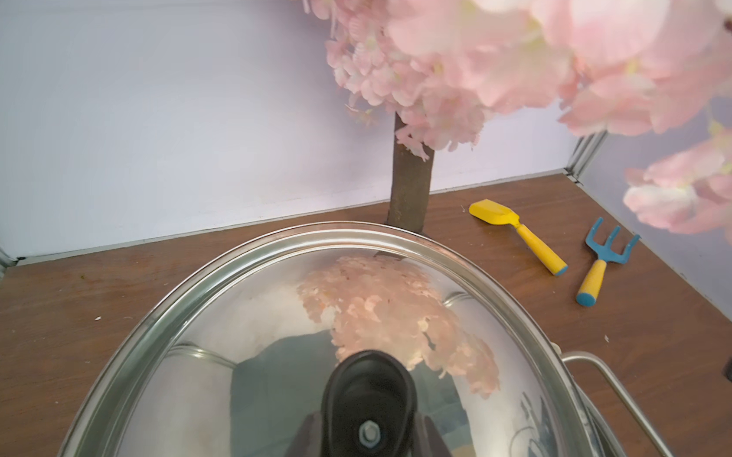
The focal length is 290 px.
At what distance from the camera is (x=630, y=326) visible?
1.465 ft

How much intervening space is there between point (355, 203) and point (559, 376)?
488 millimetres

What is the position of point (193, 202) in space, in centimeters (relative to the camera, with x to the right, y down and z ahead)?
(-31.6, -4.3, 53.4)

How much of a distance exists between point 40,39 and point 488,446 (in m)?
0.60

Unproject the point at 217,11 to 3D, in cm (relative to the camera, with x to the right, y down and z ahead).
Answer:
(-19.1, -25.9, 38.8)

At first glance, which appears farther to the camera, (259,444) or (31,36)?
(31,36)

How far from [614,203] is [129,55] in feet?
2.94

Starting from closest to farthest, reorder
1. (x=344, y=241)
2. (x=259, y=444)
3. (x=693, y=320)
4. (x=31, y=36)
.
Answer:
(x=259, y=444), (x=344, y=241), (x=31, y=36), (x=693, y=320)

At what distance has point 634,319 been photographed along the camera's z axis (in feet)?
1.49

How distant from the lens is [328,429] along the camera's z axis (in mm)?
81

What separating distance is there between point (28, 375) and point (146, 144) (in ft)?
1.08

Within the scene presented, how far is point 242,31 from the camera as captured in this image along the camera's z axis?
1.336ft

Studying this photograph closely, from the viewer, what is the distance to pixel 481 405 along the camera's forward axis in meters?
0.16

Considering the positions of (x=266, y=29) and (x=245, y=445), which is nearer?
(x=245, y=445)

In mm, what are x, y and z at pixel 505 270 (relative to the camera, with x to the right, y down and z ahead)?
(239, 69, 498)

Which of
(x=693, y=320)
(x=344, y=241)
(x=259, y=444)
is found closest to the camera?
(x=259, y=444)

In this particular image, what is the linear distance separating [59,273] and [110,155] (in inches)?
7.86

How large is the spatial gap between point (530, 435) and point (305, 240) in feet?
0.58

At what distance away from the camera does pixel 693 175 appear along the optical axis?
102 mm

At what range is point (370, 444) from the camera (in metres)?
0.10

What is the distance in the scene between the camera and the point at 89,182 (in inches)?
18.64

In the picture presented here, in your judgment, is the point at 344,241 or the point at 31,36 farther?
the point at 31,36

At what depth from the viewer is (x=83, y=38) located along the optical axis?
0.37 m
